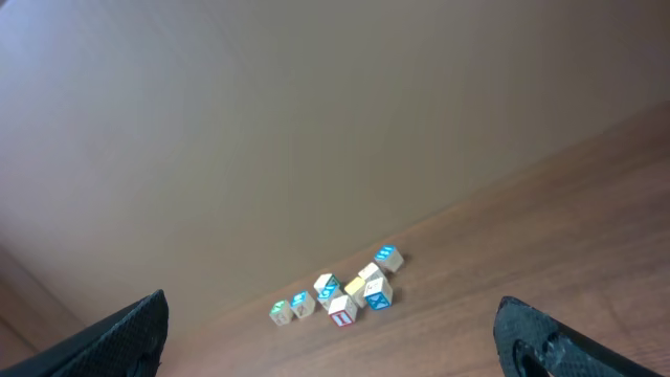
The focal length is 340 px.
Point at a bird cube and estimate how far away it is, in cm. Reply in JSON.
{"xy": [378, 288], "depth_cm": 48.4}
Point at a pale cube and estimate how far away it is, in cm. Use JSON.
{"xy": [304, 304], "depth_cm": 59.2}
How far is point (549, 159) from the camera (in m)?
0.558
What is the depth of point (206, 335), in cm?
78.4
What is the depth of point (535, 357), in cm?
7.7
